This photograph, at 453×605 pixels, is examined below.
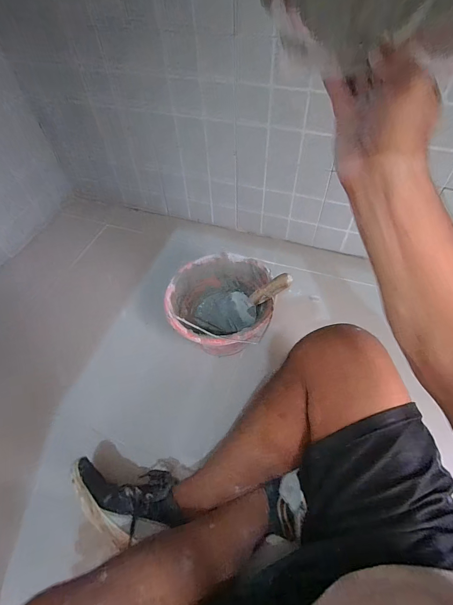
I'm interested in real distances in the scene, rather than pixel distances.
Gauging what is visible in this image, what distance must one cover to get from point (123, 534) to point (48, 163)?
108.6 centimetres

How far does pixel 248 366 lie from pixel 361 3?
2.072ft

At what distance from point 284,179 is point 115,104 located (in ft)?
1.685

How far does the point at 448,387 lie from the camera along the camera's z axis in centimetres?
29.9

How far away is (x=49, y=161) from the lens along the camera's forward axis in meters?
1.038

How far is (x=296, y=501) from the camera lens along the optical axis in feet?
1.699

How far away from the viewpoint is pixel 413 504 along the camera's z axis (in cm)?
40.9

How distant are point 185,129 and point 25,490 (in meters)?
0.935

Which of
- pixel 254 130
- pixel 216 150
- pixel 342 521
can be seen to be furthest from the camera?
pixel 216 150

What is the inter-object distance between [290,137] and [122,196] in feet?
2.100

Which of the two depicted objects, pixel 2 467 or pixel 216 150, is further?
pixel 216 150

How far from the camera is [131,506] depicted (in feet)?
1.716

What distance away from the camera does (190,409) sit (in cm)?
72.1

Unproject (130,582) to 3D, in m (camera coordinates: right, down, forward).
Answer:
(-0.120, 0.351, 0.389)

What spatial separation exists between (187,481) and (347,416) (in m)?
0.293

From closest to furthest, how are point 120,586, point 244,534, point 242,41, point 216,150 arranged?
1. point 120,586
2. point 244,534
3. point 242,41
4. point 216,150

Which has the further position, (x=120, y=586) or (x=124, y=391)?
(x=124, y=391)

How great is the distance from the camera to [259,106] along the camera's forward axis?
0.717 m

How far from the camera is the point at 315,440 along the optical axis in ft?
1.604

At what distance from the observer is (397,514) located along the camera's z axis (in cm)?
41.5

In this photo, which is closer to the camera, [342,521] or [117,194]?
[342,521]

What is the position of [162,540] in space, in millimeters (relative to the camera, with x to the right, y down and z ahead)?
(-90, 338, 441)

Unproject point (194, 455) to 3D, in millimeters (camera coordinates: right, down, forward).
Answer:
(-69, 327, 662)
